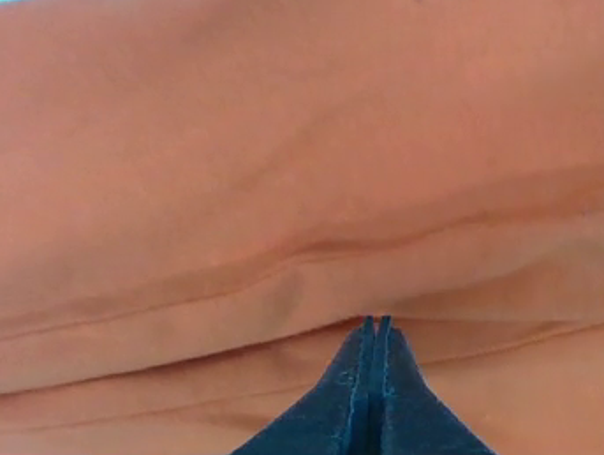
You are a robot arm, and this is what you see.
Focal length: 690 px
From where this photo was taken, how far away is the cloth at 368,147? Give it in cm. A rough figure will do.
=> The cloth at 368,147 sits about 16 centimetres away.
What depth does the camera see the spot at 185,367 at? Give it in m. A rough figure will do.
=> Depth: 0.19 metres.
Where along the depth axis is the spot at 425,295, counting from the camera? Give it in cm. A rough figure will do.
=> Its depth is about 17 centimetres.
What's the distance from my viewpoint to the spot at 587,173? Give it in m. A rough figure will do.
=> Estimated at 0.15 metres.
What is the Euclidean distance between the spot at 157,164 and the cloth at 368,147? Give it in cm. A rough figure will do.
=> They're about 5 centimetres apart.
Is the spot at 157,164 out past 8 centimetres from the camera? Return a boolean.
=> True
